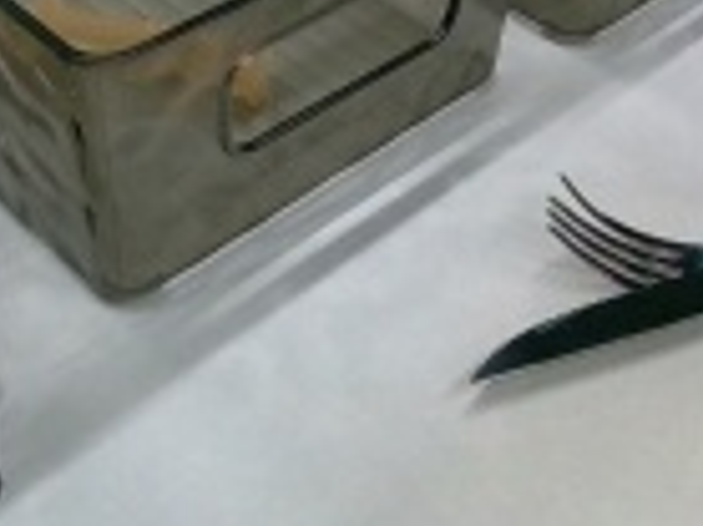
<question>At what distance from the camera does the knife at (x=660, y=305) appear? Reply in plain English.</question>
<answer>Its depth is about 277 mm.</answer>
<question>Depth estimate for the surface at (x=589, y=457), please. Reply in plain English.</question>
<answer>I'd estimate 252 mm.</answer>
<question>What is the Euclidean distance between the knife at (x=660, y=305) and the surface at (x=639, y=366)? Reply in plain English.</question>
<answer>approx 17 mm</answer>
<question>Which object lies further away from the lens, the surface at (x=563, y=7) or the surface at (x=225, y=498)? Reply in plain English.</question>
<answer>the surface at (x=563, y=7)</answer>
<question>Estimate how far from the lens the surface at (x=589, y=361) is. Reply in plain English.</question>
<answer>Approximately 271 mm.</answer>
